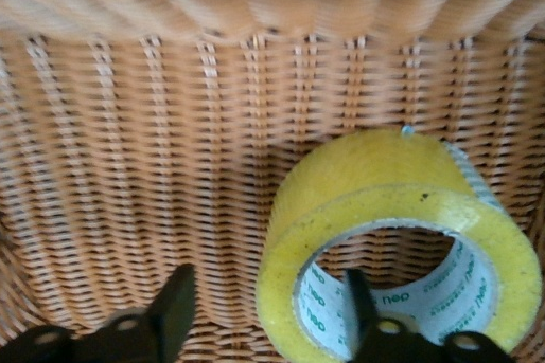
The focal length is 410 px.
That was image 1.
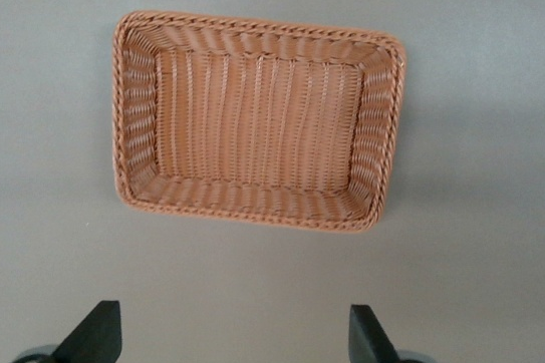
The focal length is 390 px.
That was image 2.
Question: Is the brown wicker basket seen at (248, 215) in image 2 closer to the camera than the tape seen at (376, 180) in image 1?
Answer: Nope

